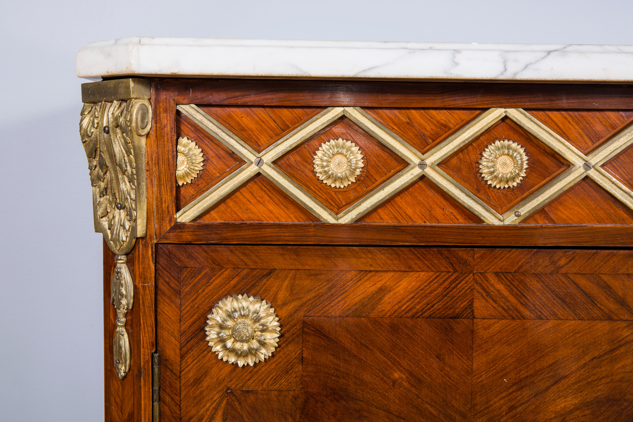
Query: Does point (476, 157) sit beyond the 20 inches mark from the camera? Answer yes or no.
Result: Yes
Query: How far off is the large gilt flower mount at (242, 329) from the gilt metal cap on corner at (117, 157) in inches? Reply in plain English.
Result: Roughly 7.3 inches in a straight line.
Query: Range to the large gilt flower mount at (242, 329) in inches? Reply in plain English.
Result: Somewhere near 24.8 inches.
Query: What is the depth value of point (381, 132) in inches? Reply in plain English.
Result: I'd say 24.3 inches.
Query: For this image, determine the depth of the gilt metal cap on corner at (117, 157). [inches] Reply in plain English.
Result: The gilt metal cap on corner at (117, 157) sits about 23.9 inches away.
Query: Depth estimate for point (240, 219), please. [inches] Reply in plain English.
Result: Close to 24.6 inches.
Query: Guess how far point (458, 281) is from the lens. [inches] Reply in plain English.
Result: Its depth is about 24.8 inches.
